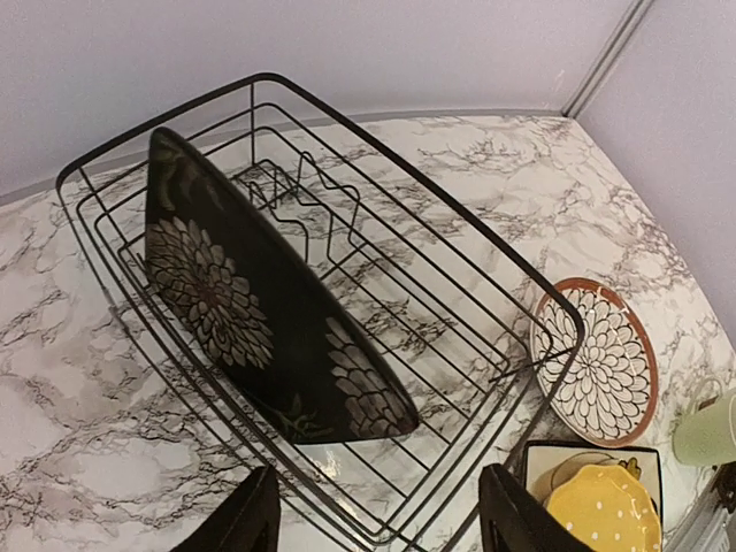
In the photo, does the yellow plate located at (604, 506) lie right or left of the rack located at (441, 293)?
right

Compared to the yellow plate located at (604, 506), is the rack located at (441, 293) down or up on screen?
up

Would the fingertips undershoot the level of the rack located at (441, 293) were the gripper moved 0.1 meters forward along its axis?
yes

